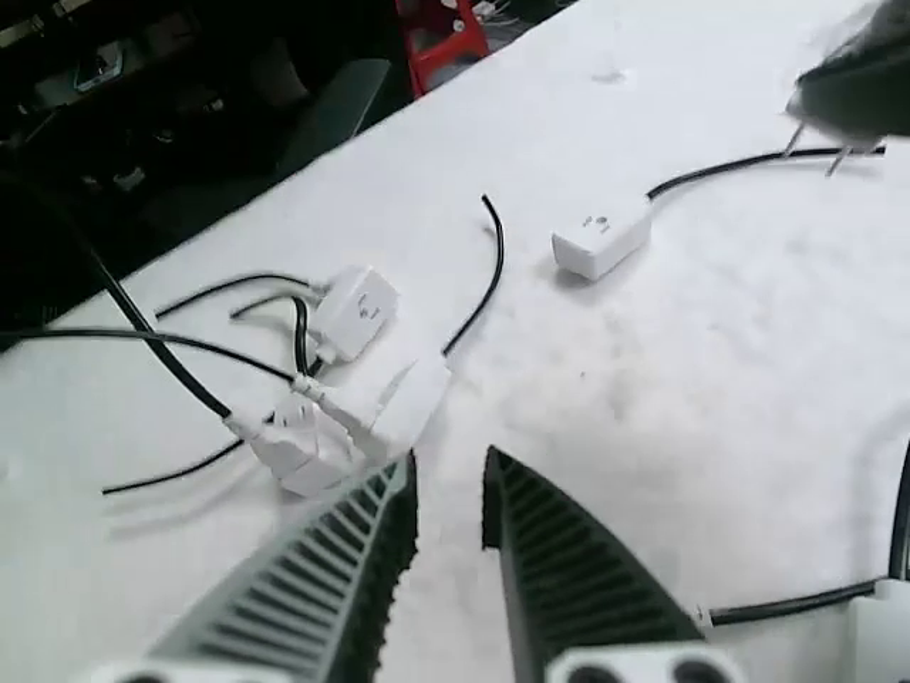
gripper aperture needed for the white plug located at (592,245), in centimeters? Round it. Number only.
3

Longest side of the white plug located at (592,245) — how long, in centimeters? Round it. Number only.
5

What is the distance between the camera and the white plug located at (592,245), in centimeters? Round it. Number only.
32

